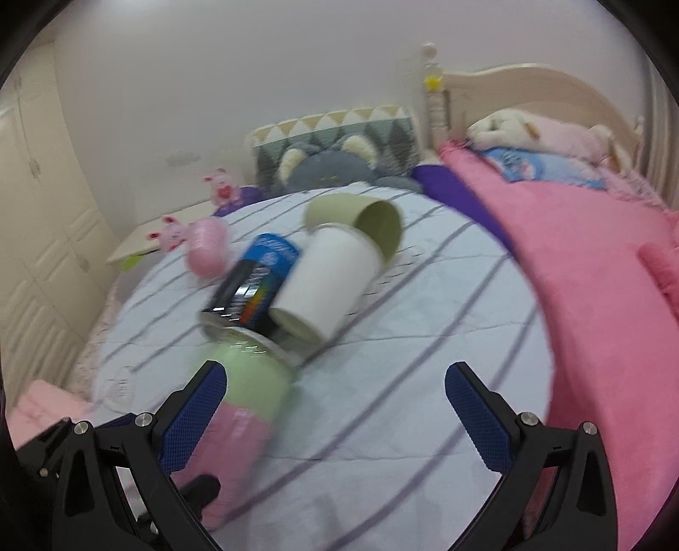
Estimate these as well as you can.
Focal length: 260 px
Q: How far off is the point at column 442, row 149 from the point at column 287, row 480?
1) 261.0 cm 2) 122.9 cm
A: 2
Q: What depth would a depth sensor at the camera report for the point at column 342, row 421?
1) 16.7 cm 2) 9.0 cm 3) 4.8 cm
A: 1
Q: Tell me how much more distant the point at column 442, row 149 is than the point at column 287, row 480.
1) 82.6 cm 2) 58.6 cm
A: 1
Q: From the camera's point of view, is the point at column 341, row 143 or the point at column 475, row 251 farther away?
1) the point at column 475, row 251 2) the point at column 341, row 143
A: 2
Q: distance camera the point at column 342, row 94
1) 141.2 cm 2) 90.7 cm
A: 2
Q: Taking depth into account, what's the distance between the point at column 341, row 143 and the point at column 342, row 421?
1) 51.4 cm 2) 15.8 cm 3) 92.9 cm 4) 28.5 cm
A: 3
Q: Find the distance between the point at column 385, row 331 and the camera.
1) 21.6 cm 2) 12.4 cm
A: 1
